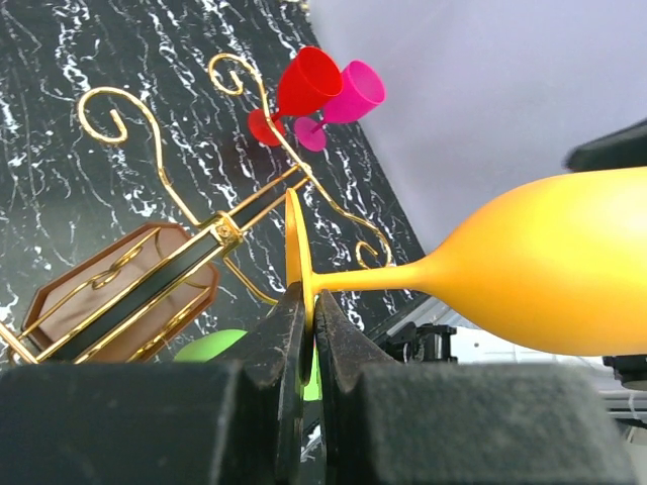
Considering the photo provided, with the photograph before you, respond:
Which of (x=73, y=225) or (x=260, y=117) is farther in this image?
(x=260, y=117)

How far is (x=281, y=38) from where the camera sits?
0.817m

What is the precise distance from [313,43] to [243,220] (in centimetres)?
74.6

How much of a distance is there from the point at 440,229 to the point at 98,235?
2.155 ft

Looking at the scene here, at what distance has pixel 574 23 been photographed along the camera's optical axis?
1.979 ft

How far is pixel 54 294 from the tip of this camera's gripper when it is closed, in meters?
0.394

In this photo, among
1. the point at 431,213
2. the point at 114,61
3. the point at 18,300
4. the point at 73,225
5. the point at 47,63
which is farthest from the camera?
the point at 431,213

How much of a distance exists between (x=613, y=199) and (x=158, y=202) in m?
0.519

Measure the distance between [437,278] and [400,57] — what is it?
0.781 meters

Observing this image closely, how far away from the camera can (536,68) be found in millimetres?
654

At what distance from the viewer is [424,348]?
60.7cm

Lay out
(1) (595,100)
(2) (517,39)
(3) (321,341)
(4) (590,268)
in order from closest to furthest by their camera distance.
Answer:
(3) (321,341) < (4) (590,268) < (1) (595,100) < (2) (517,39)

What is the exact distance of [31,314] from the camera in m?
0.412

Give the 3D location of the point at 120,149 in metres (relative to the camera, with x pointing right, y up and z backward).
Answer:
(-0.267, 0.131, -0.537)

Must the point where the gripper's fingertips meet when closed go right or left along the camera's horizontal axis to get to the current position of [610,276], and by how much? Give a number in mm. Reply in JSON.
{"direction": "right", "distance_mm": 104}

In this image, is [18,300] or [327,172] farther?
[327,172]

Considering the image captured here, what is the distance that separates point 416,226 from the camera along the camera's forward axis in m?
0.889

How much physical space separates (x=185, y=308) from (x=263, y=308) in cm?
12.2

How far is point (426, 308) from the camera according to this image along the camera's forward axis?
32.15 inches

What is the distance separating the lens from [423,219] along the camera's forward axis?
881 millimetres

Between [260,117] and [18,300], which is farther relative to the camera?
[260,117]

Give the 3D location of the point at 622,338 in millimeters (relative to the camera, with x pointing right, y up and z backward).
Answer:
(112, -34, -143)

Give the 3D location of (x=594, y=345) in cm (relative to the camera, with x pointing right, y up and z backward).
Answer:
(10.5, -3.8, -14.8)

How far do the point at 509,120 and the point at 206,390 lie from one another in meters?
0.797

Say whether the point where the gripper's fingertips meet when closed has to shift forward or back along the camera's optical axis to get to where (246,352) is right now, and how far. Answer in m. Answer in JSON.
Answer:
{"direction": "back", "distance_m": 0.064}

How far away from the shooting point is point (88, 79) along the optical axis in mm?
540

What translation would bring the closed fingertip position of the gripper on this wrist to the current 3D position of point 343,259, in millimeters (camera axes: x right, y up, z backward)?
(51, -7, -572)
